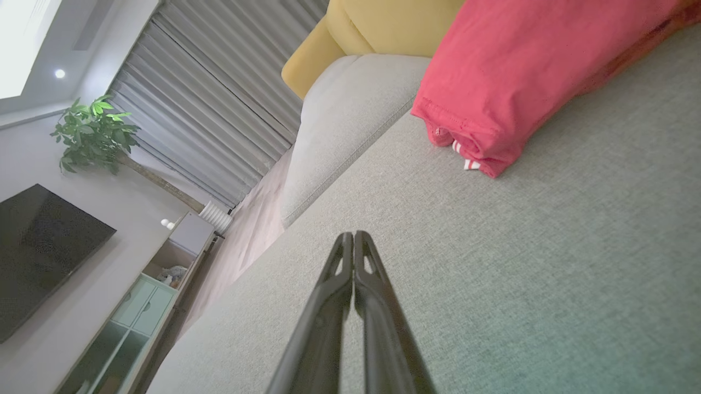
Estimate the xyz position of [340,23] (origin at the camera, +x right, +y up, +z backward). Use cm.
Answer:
(-6.2, 114.5, -155.8)

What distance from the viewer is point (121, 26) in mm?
2754

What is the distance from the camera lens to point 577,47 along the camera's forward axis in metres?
0.154

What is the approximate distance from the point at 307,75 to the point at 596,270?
282.3 cm

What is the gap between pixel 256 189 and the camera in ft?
11.698

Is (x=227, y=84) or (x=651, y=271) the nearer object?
(x=651, y=271)

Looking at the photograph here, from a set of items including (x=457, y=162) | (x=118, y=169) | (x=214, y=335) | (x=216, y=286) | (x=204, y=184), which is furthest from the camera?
(x=204, y=184)

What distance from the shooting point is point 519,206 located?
0.162 meters

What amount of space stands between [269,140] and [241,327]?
142.29 inches

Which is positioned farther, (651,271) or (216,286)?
(216,286)

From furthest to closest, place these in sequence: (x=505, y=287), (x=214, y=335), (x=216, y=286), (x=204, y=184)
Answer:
(x=204, y=184) > (x=216, y=286) > (x=214, y=335) > (x=505, y=287)

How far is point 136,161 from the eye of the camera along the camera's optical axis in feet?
9.756

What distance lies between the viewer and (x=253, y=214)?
8.823 feet

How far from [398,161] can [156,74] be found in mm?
3983

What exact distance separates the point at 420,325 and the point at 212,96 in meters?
3.886

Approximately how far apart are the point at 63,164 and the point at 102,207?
552 mm

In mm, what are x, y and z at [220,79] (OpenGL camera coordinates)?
(-1560, 1665, -3186)

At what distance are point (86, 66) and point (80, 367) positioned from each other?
10.701ft

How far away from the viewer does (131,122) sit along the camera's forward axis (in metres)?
3.039

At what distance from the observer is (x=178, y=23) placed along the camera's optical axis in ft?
9.394

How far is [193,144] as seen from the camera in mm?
3535

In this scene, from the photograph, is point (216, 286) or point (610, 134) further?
point (216, 286)

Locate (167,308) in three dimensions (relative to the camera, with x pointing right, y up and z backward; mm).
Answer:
(-1425, -697, -2061)
